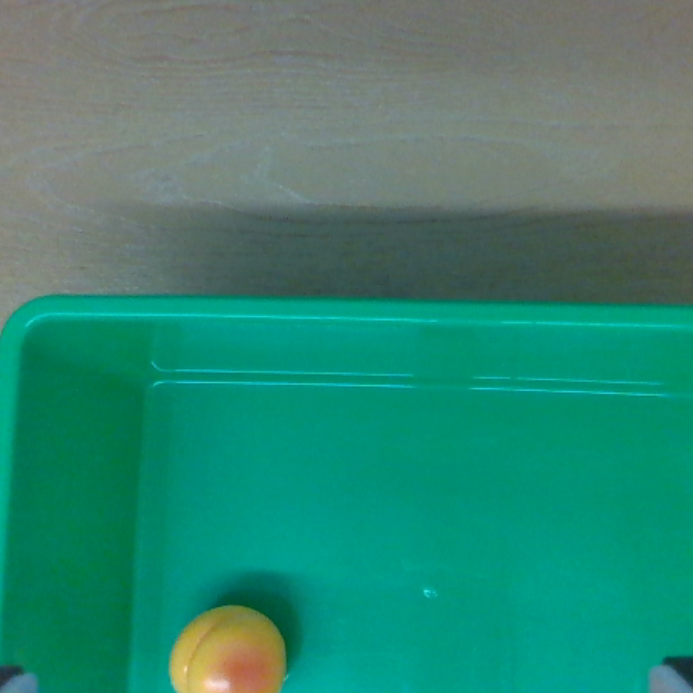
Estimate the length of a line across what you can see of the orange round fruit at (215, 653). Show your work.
Physical size ≈ 5.9 cm
Edges: (172, 653), (284, 653)
Apparent size = 284 − 172 = 112 px
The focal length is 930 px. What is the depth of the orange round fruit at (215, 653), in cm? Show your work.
Depth = focal length × physical size ÷ apparent size = 930 × 5.9 ÷ 112 = 49.0 cm
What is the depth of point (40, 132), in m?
0.580
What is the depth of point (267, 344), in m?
0.479
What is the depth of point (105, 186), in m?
0.573
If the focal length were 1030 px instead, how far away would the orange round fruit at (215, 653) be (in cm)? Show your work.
Depth = focal length × physical size ÷ apparent size = 1030 × 5.9 ÷ 112 = 54.3 cm
